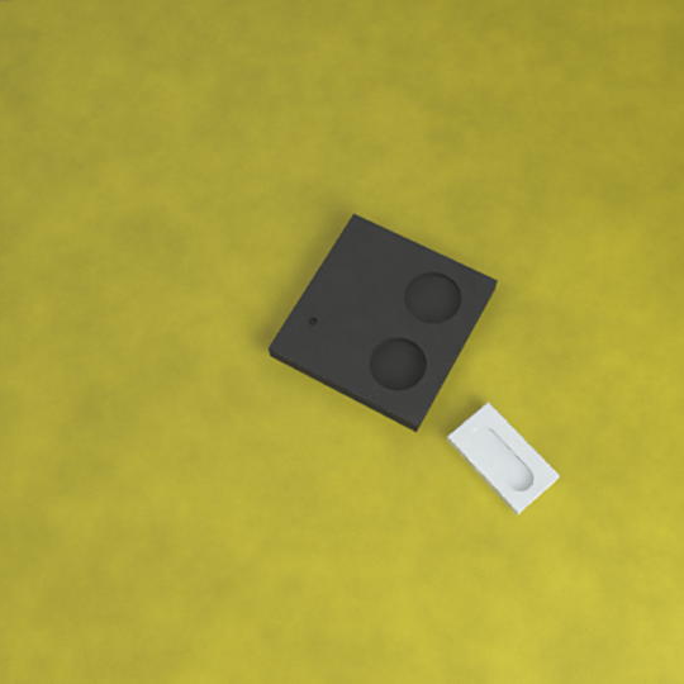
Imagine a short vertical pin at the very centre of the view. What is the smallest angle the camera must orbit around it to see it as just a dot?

About 23 degrees.

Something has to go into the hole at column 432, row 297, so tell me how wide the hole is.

About 4.4 centimetres.

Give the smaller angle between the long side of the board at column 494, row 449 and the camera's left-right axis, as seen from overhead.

About 50 degrees.

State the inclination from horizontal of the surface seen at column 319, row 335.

About 0 degrees.

